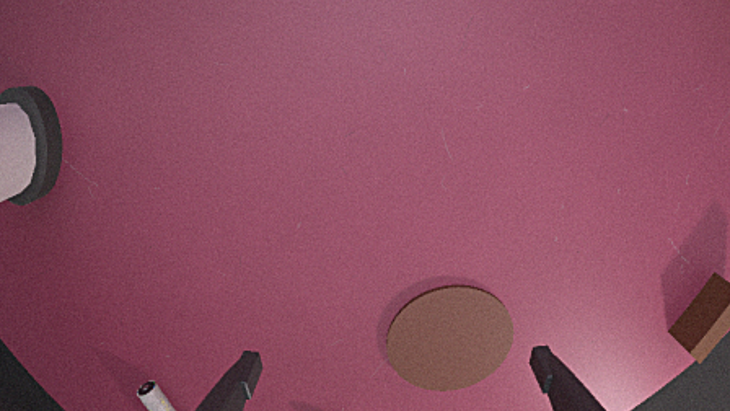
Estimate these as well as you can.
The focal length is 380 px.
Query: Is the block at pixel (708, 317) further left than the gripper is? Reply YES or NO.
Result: NO
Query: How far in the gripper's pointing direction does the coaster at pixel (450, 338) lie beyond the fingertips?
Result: Roughly 11.1 cm.
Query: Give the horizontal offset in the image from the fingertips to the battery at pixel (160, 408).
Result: Maybe 20.2 cm left.
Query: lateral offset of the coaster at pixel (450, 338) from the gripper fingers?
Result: Close to 3.8 cm right.
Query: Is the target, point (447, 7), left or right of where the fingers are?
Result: right
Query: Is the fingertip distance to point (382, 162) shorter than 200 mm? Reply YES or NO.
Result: YES
